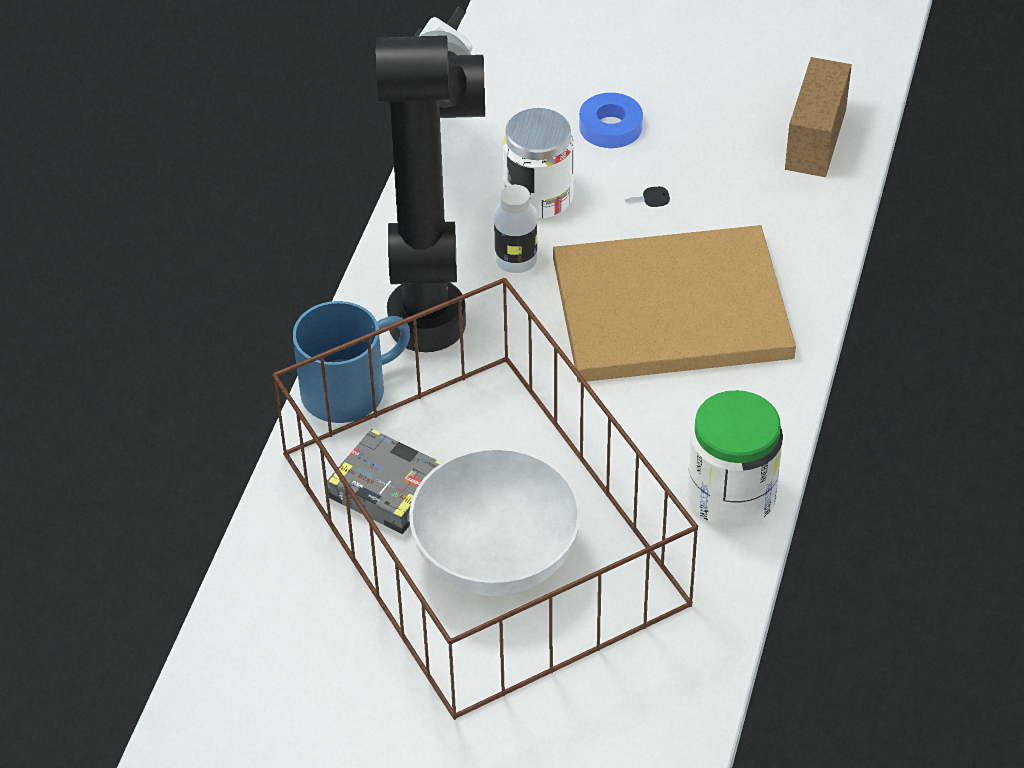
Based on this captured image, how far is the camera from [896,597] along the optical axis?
2908 mm

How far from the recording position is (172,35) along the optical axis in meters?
3.635

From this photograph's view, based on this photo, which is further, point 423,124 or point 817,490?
point 817,490

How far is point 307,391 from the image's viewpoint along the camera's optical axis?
229.4cm

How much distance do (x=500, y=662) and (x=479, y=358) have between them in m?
0.410

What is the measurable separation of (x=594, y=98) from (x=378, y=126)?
0.950 metres

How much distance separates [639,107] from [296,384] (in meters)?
0.526

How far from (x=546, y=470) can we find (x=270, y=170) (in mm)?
1355

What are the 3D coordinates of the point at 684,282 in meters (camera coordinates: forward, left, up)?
(2.400, -0.177, 0.104)

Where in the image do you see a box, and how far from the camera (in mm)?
(672, 303), 2381 mm

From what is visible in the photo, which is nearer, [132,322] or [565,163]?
[565,163]

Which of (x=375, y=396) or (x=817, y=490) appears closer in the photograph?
(x=375, y=396)

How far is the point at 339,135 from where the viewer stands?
347.9 centimetres

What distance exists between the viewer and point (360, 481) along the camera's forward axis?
222.3 cm

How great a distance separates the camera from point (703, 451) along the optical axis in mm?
2156

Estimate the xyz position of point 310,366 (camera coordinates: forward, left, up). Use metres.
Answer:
(2.257, 0.195, 0.017)

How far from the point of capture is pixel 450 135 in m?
2.581

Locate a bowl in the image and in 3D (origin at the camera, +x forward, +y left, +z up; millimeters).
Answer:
(495, 520), at (2219, 16, -130)

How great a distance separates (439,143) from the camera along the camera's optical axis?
2.226 metres
